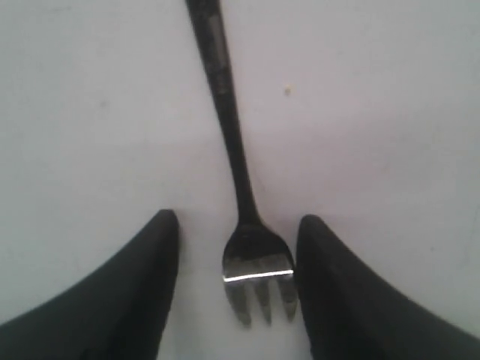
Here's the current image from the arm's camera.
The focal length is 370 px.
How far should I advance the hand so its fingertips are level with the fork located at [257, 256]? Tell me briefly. Around 0.4 in forward.
